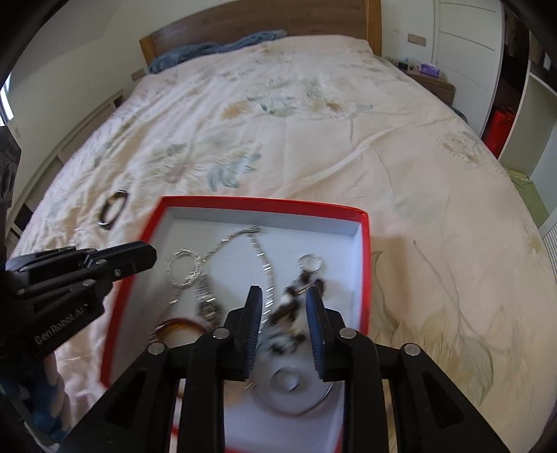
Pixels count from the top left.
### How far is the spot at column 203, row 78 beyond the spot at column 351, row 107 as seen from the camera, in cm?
32.1 centimetres

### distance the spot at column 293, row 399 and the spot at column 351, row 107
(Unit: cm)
44.1 centimetres

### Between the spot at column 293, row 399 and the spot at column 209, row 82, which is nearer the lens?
The spot at column 293, row 399

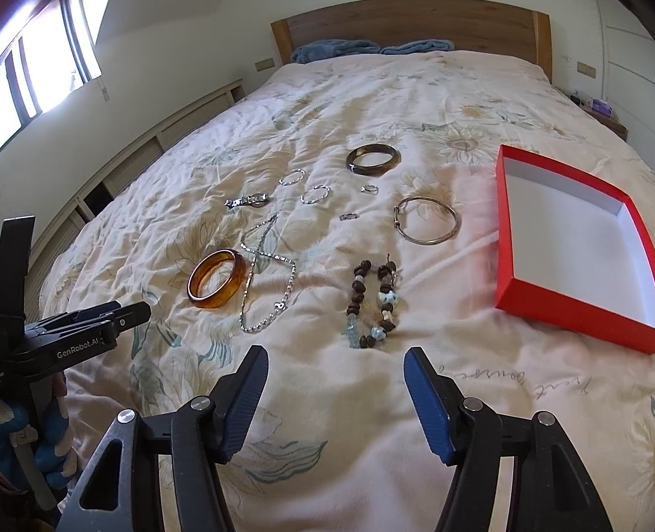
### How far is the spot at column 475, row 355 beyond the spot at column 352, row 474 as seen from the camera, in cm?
3.2 centimetres

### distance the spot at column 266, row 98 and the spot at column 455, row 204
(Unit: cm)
108.0 centimetres

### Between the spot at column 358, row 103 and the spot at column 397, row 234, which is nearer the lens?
The spot at column 397, row 234

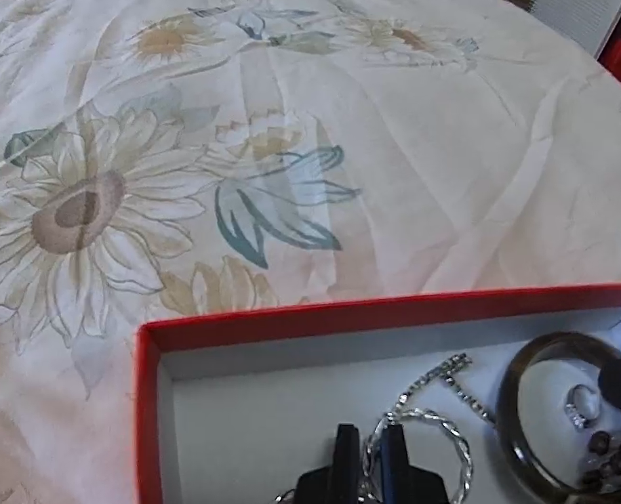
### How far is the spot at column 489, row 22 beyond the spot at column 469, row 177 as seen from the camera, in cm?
22.2 centimetres

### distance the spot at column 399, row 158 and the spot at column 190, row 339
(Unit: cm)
14.0 centimetres

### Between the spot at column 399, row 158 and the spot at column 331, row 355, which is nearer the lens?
The spot at column 331, row 355

